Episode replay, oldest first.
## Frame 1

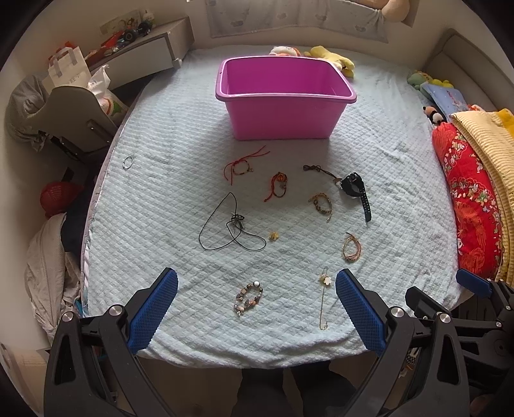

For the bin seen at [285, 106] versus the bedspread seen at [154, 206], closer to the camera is the bin.
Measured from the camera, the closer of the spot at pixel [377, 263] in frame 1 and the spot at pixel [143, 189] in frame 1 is the spot at pixel [377, 263] in frame 1.
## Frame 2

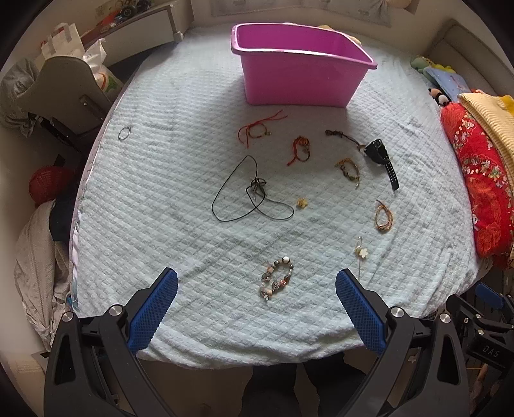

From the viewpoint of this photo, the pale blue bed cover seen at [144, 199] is 15.6 in away.
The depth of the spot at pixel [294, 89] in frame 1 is 23.2 in.
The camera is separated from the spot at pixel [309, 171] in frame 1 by 20.6 in.
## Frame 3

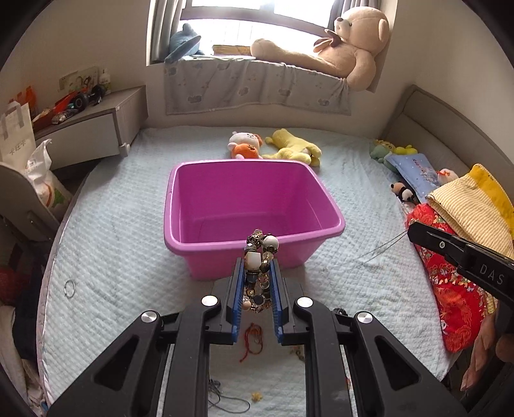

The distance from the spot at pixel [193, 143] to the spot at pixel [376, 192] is 36.3 in.
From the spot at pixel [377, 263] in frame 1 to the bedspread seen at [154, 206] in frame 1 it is 24.4 in.
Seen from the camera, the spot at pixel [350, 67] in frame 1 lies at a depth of 26.7 in.
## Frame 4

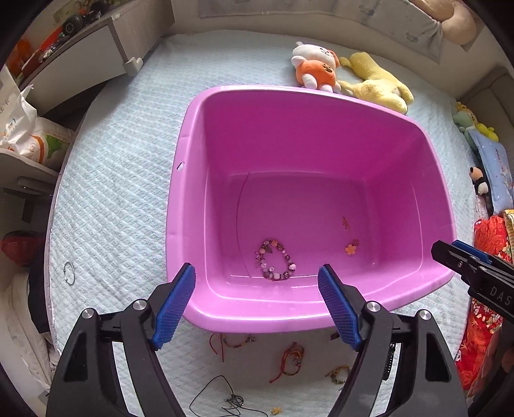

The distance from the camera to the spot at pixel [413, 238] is 10.0 in.
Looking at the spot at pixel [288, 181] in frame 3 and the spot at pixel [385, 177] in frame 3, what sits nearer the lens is the spot at pixel [288, 181] in frame 3.
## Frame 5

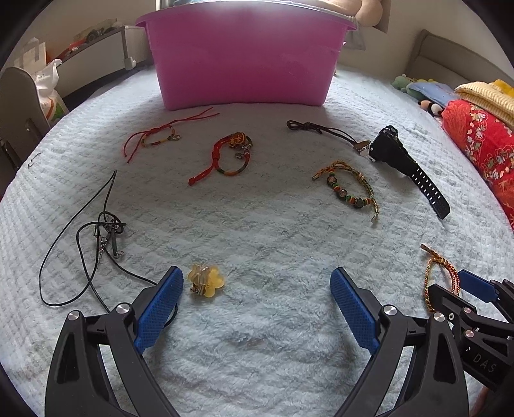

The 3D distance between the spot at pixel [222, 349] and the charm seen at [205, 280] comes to 1.7 in.
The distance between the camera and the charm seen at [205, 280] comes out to 4.4 in.
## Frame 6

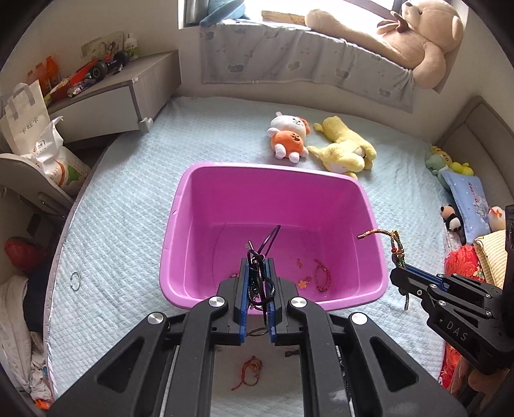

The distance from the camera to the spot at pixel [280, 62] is 27.6 in.
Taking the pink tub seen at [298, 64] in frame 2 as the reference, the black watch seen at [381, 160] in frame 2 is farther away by 2.6 in.
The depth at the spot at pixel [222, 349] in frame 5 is 3.5 in.
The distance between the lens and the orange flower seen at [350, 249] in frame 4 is 13.5 in.
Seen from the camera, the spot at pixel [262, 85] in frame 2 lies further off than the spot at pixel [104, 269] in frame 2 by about 2.8 in.
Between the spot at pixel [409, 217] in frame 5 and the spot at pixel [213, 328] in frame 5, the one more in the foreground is the spot at pixel [213, 328] in frame 5.
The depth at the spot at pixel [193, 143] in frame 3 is 34.2 in.
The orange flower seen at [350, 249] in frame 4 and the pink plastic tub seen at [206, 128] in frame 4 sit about 12.6 in from each other.
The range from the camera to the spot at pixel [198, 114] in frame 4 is 7.3 in.
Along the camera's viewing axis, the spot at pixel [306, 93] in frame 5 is 11.7 in out.
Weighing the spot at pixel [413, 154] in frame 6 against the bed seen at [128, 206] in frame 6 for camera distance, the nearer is the bed seen at [128, 206] in frame 6.
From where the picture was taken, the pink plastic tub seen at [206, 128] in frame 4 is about 8.4 in away.
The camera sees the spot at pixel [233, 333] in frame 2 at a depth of 12.1 in.
